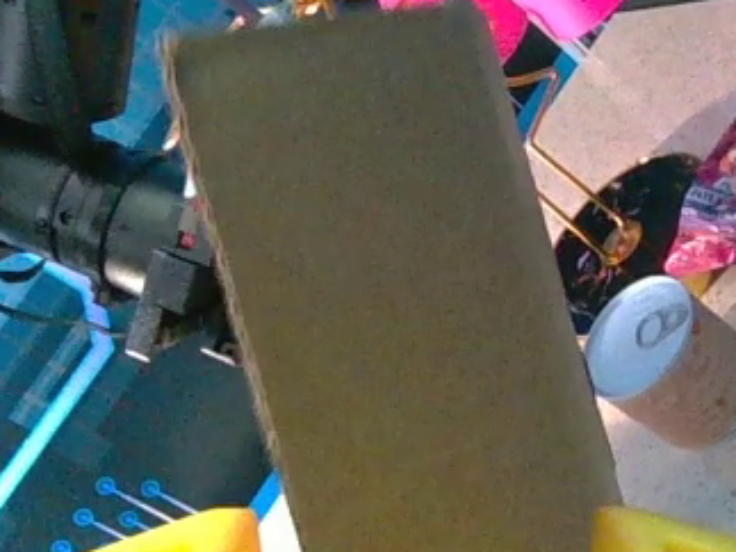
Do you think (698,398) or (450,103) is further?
(698,398)

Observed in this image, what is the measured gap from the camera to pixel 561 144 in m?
0.810

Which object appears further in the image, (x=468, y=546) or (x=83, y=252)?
(x=83, y=252)

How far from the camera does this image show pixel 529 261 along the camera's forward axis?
0.086 m

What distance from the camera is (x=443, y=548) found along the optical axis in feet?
0.274

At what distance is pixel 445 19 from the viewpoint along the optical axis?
82mm

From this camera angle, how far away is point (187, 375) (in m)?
0.904

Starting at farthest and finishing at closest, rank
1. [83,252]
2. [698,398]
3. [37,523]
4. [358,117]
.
1. [37,523]
2. [698,398]
3. [83,252]
4. [358,117]

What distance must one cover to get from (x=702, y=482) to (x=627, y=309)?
0.324ft

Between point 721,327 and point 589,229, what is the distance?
20.0 cm

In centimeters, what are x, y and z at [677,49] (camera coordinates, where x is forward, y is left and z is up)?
(73.4, -26.3, 19.2)

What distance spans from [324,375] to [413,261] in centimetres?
1.3

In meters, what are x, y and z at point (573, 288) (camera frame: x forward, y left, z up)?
(0.619, -0.144, -0.008)

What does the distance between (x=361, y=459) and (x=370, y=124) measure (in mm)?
30

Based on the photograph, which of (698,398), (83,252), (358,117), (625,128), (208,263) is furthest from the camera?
(625,128)

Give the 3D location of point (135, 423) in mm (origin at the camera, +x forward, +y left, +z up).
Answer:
(898, 227, -143)

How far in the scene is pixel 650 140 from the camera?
690mm

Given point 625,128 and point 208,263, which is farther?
point 625,128

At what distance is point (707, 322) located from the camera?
0.453m

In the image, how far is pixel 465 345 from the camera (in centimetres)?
8.3

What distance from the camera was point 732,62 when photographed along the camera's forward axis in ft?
2.160

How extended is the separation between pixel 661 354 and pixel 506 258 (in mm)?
393
